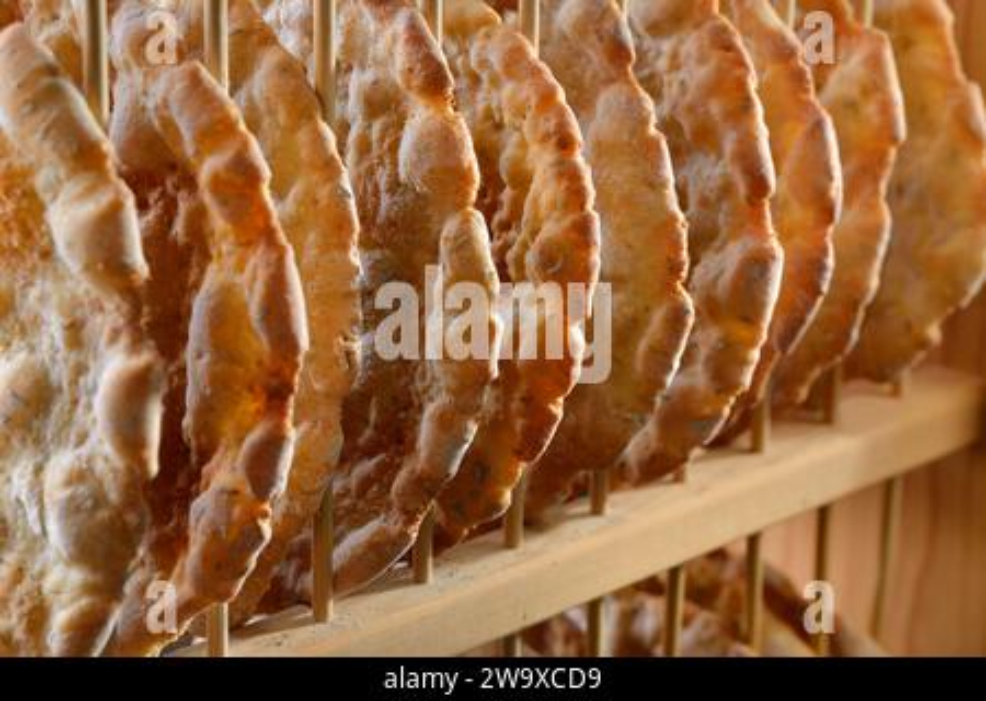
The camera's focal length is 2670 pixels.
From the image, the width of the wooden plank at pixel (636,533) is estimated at 33 mm.
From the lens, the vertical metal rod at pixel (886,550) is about 1282 mm away.
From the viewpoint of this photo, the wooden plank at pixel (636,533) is 1062 mm away.
